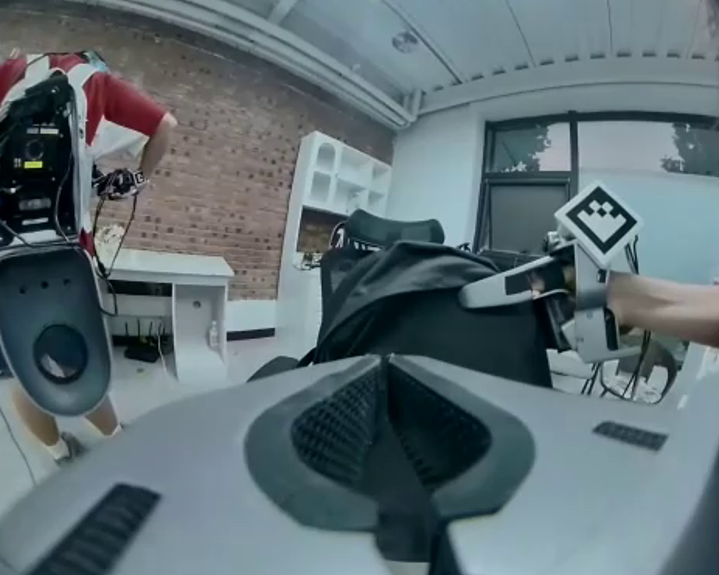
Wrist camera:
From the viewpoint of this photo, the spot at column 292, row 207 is 1.89 meters away.
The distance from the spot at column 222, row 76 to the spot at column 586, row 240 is 2.33 meters.
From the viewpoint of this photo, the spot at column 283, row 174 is 1.87 meters away.
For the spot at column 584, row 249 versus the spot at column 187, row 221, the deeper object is the spot at column 187, row 221.
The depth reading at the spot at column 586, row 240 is 0.14 meters.
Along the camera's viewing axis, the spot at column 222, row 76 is 1.26 meters out.
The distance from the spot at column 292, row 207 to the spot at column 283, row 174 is 0.32 meters.
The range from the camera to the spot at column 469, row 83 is 1.62 meters.
